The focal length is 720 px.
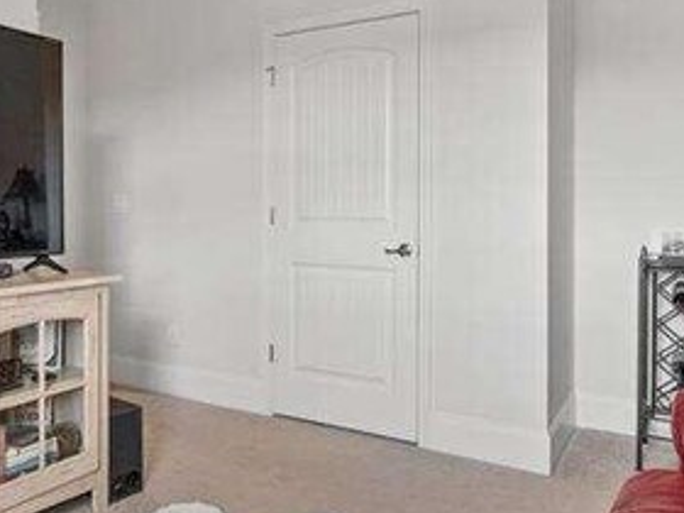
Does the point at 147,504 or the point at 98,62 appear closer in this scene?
the point at 147,504

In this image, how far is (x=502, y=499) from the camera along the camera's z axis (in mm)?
2855

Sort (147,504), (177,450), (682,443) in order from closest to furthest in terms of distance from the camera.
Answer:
(682,443)
(147,504)
(177,450)

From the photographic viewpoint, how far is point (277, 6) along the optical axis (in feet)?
11.8

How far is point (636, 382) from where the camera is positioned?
3607 millimetres

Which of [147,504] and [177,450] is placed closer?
[147,504]

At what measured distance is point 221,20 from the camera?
379 centimetres

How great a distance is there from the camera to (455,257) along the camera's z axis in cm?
330

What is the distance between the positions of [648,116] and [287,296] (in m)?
1.92

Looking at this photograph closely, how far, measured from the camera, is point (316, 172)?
3.58 m

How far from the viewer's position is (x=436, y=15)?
10.6 feet

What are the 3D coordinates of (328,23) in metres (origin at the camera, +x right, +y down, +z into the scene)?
(-0.07, -1.14, 3.46)

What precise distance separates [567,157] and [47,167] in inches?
93.9

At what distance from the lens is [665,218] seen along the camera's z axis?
11.6ft

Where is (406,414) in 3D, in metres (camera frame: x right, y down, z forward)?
(0.27, 0.71, 3.44)

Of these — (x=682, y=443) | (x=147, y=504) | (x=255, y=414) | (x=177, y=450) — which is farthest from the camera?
(x=255, y=414)

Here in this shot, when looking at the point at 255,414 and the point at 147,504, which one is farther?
the point at 255,414

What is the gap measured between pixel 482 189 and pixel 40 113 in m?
1.86

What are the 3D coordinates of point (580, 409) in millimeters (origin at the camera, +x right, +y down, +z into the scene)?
(1119, 717, 3739)

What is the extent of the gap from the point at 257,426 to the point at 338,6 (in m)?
2.09

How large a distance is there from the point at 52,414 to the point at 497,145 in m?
2.08

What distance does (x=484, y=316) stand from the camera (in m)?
3.27

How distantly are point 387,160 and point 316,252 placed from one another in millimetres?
588
